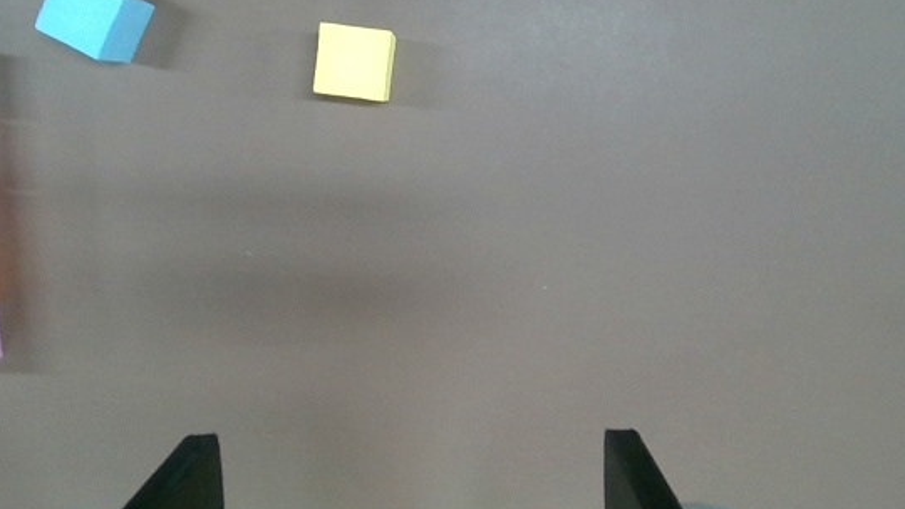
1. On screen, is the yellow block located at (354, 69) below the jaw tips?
no
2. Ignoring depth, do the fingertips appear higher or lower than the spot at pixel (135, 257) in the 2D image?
lower
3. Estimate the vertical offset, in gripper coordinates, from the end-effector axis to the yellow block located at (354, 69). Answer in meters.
up by 0.131 m
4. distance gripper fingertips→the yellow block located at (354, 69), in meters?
0.441 m
